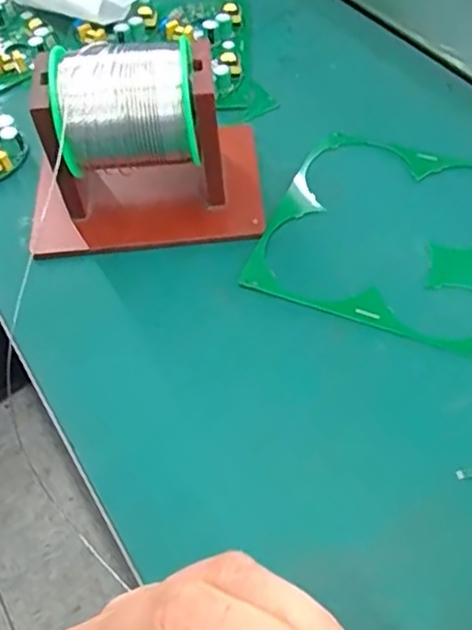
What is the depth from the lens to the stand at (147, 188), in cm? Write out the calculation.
Edge pixels: (35, 202), (263, 202)
Actual span across the line of sight: about 13.2 cm
Span in the image = 263 - 35 = 228 px
Focal length: about 630 px
Depth = focal length * actual span / span in the image = 630 * 13.2 / 228 = 36.5 cm
